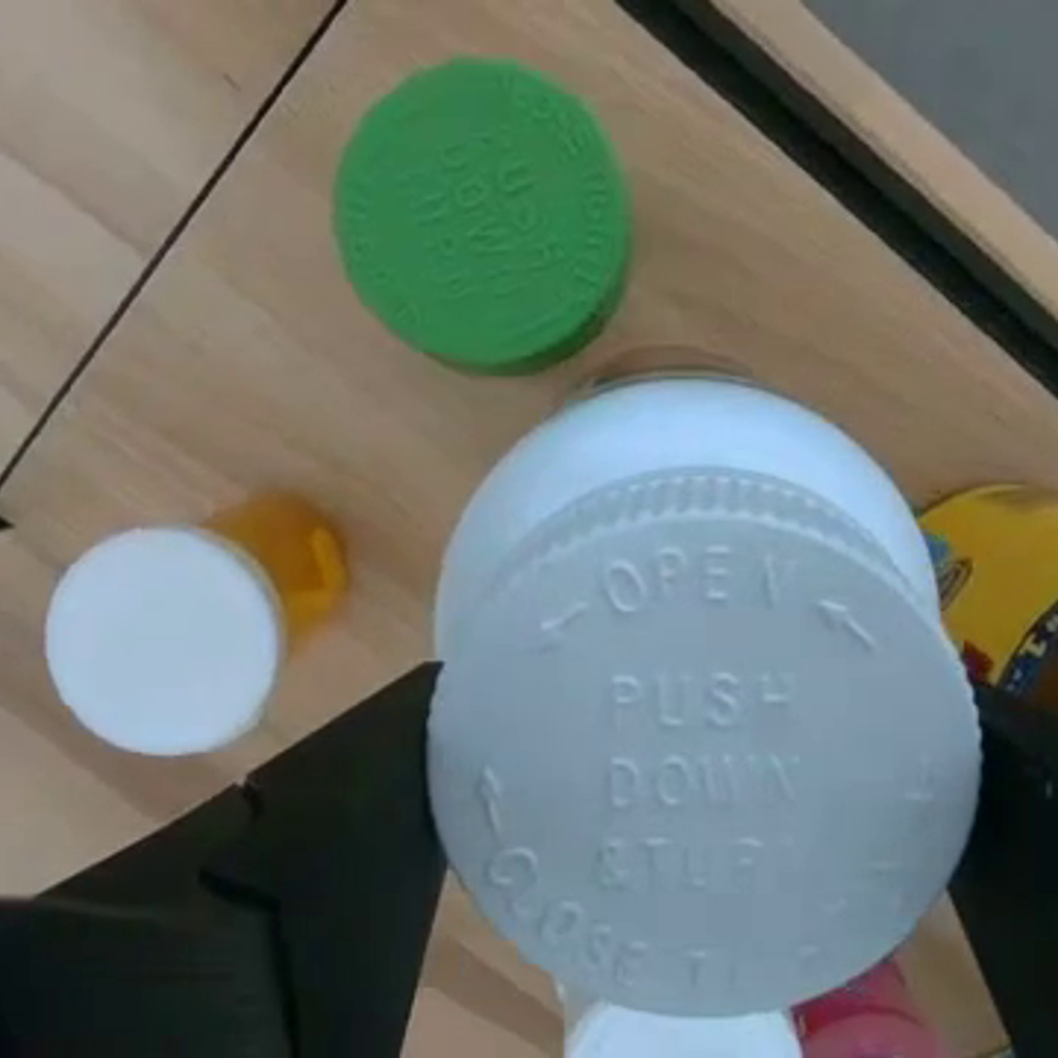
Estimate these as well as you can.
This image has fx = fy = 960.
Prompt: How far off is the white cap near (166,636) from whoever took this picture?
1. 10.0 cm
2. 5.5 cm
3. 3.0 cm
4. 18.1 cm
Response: 4.

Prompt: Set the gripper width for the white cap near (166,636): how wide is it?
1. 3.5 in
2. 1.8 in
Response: 2.

